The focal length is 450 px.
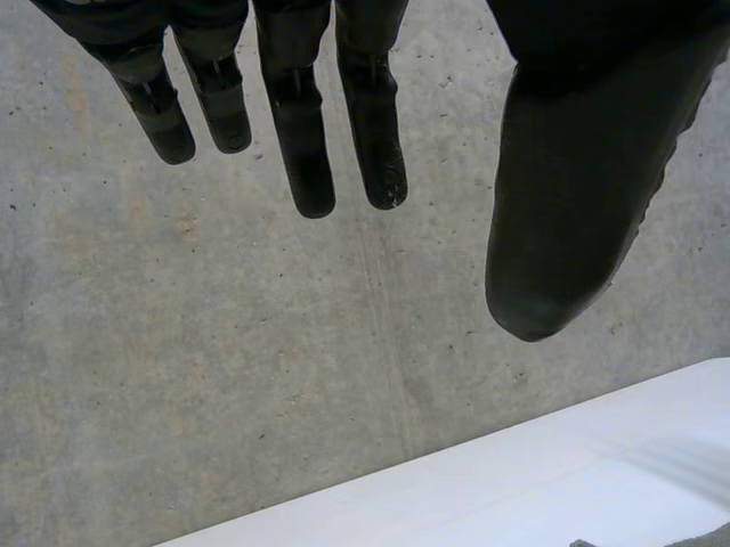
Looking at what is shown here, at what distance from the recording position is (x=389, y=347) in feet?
2.23

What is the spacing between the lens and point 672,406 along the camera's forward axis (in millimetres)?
705

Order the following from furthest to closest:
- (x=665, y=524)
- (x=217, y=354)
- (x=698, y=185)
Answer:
(x=698, y=185) > (x=217, y=354) > (x=665, y=524)

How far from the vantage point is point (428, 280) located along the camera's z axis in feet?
2.29

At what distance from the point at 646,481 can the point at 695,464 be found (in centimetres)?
8.0

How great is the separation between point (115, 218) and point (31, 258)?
111 millimetres

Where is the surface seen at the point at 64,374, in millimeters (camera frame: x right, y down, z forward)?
(-386, 124, 568)

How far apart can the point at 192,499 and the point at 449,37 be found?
79.1 cm

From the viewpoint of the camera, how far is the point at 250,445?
2.050 ft

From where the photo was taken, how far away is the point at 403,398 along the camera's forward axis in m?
0.69

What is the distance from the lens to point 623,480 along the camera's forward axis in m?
0.56

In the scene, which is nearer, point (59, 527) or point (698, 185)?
point (59, 527)

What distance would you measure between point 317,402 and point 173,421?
19.6 centimetres

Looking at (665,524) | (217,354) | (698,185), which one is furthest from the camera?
(698,185)

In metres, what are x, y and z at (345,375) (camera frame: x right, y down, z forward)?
(-0.031, 0.145, 0.662)

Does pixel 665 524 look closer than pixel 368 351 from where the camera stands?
Yes

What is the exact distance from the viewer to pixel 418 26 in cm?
70.1

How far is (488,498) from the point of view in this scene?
1.842 feet

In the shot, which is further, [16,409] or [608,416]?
[608,416]

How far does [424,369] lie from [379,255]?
19.1 cm

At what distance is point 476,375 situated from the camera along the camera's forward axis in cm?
71.8

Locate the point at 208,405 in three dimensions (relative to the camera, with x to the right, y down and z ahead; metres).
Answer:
(-0.216, 0.176, 0.612)

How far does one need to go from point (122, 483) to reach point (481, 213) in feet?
2.12
